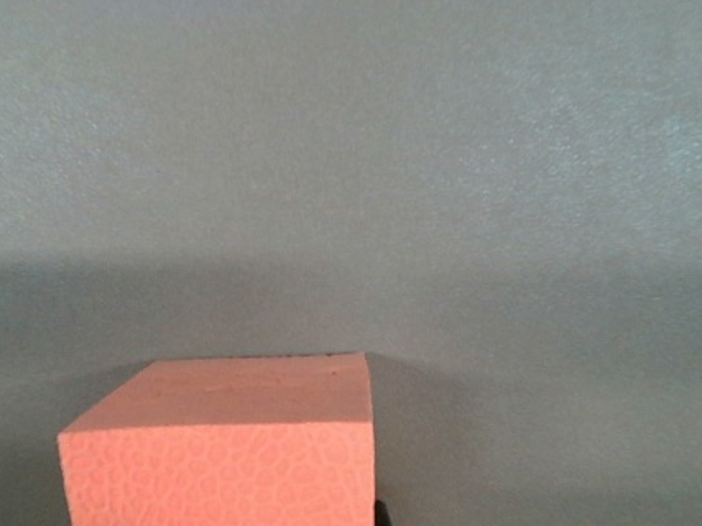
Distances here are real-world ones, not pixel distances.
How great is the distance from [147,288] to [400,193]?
0.075m

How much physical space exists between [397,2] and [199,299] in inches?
3.77

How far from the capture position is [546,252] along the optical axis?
0.584 feet

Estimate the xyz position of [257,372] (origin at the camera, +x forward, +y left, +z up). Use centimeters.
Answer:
(15.6, 2.3, -2.7)

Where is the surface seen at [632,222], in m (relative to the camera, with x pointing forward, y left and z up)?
(0.178, -0.074, 0.010)

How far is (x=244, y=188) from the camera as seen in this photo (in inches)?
6.86

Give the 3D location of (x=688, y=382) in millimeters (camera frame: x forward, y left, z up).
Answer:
(182, -92, -33)

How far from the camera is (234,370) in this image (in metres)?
0.160

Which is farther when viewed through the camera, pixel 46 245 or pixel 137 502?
pixel 46 245

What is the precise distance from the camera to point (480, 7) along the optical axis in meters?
0.173

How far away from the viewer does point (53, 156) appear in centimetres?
17.1

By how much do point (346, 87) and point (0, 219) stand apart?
0.104 m

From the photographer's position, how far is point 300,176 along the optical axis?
17.4cm

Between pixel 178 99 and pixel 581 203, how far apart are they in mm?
112

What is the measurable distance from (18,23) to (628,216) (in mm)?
173

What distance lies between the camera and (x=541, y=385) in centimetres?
18.0

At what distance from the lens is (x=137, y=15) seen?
0.170m

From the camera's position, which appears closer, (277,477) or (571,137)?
(277,477)

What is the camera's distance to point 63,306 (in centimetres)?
17.5

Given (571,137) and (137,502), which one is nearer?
(137,502)

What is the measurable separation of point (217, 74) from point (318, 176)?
0.039m
